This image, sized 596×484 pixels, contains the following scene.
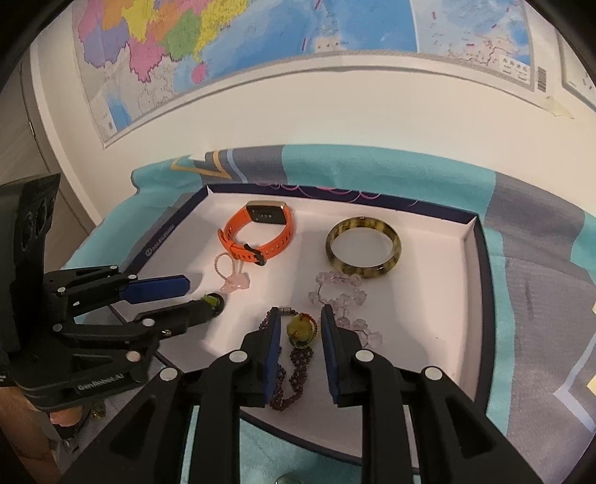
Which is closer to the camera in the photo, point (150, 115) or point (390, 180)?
point (390, 180)

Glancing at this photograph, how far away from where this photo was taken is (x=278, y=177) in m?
0.285

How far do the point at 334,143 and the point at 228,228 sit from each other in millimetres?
157

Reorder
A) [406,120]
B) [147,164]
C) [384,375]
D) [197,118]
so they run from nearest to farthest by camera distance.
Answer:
[384,375], [406,120], [197,118], [147,164]

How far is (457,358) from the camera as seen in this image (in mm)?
110

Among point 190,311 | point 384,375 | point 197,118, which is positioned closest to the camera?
point 384,375

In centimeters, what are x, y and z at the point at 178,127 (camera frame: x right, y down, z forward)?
(-20.9, -22.6, 30.7)

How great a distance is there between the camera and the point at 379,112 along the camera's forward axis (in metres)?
0.195

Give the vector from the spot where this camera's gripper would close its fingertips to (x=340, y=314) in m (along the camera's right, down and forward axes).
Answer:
(0.026, 0.001, 0.017)

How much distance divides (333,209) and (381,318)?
110mm

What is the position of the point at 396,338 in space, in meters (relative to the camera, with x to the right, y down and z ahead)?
(0.062, 0.052, 0.130)

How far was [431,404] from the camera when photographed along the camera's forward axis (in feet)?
0.167

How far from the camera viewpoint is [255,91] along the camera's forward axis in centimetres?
22.5

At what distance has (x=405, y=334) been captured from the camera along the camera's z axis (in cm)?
13.0

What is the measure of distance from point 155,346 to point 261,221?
0.157 metres

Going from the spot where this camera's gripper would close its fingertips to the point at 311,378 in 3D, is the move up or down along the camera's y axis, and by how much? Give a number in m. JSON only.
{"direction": "down", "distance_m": 0.036}

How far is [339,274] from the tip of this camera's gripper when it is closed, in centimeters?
5.2

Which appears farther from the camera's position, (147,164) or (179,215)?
(147,164)

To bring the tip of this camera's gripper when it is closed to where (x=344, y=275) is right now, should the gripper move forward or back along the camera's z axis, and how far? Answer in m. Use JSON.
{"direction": "forward", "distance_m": 0.034}

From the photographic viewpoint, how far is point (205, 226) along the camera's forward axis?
0.807ft

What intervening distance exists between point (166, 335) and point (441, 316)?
0.176 metres

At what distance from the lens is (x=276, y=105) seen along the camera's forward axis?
23.3cm

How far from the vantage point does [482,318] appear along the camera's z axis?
0.350ft

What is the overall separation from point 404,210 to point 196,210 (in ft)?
0.749

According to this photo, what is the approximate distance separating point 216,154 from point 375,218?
9.99 inches

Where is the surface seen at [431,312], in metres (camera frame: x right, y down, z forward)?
(0.091, 0.038, 0.135)

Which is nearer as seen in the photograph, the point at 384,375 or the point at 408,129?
the point at 384,375
